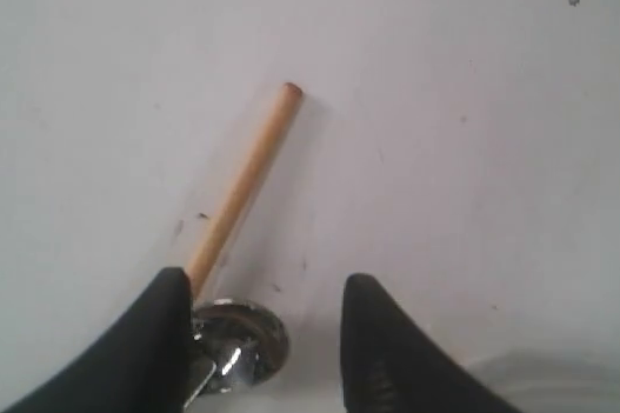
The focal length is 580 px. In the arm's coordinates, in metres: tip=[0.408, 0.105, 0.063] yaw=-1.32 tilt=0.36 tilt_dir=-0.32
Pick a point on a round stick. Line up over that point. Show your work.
Round stick: pixel (247, 181)
Where the gripper would land: (233, 280)
Gap right in the picture ≈ 0.003 m
Gap up in the picture ≈ 0.030 m
Picture right, in the arm's axes = (cos(yaw), sin(yaw)) = (cos(-1.32), sin(-1.32)) = (0.248, -0.969)
Picture up, in the arm's axes = (-sin(yaw), cos(yaw)) = (0.969, 0.248)
Move = gap right × picture right + gap up × picture up = 0.003 × (0.248, -0.969) + 0.030 × (0.969, 0.248) = (0.030, 0.005) m
Goal = tip + move = (0.408, 0.105) + (0.030, 0.005) = (0.438, 0.110) m
Length of the move = √(0.030² + 0.005²) = 0.030 m
Lined up to begin with (within 0.02 m)? 0.030 ≥ 0.02, so no
